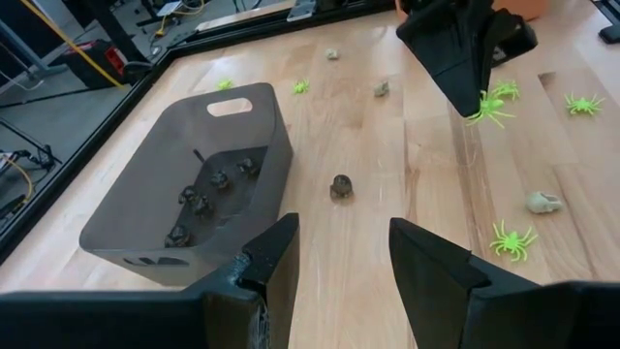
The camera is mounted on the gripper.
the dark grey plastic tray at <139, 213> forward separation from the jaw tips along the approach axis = 7 in
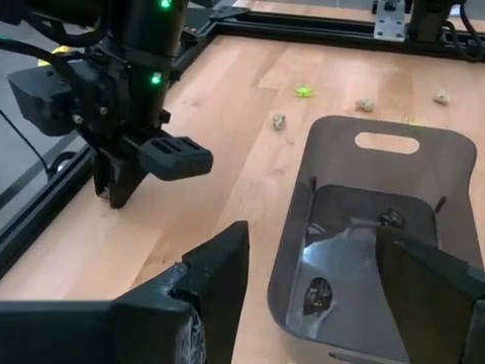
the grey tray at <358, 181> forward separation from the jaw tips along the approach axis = 9 in
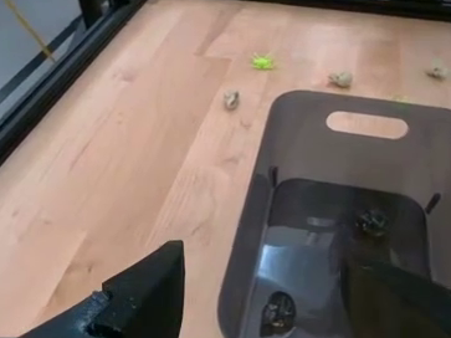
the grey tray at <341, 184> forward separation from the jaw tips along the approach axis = 9 in
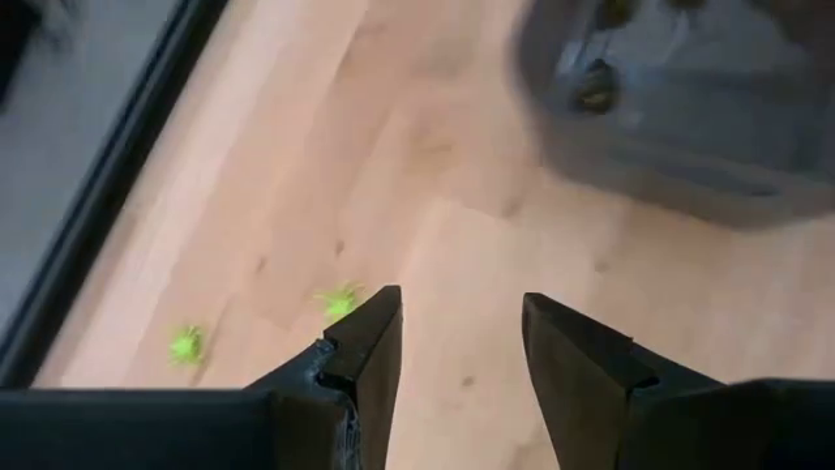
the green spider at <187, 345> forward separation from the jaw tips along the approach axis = 5 in
